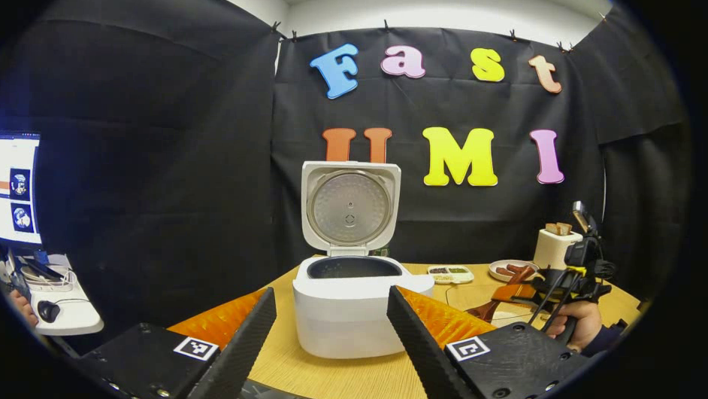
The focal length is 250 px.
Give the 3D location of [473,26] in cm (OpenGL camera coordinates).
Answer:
(75.1, 116.3, -94.0)

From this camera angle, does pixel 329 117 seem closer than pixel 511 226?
No

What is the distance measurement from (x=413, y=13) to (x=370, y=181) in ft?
5.867

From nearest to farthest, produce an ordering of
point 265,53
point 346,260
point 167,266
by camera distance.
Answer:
1. point 346,260
2. point 167,266
3. point 265,53

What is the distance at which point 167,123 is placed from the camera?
0.602 metres

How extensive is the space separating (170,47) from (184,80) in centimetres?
17.9

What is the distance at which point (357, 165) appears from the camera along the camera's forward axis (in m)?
0.525

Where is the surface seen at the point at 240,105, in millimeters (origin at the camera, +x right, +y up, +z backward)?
(-496, 467, -891)

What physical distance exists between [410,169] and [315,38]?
1.005 m

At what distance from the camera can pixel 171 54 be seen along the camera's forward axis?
50.6 cm

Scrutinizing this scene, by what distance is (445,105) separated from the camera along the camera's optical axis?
3.240ft

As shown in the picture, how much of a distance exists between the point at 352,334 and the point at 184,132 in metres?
0.871

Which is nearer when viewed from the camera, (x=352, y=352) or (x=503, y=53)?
(x=352, y=352)

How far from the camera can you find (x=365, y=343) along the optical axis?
12.05 inches

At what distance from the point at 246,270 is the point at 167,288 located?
1.305 feet

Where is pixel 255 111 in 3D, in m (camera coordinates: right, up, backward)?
(-0.453, 0.461, -0.972)

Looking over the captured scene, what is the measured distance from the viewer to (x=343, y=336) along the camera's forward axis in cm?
29.8

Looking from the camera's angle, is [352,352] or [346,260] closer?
[352,352]

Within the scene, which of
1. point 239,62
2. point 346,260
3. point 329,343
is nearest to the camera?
point 329,343

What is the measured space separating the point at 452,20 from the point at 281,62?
1.089m

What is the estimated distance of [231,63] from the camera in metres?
0.785

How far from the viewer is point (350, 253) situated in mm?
564

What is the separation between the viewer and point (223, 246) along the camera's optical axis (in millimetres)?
868
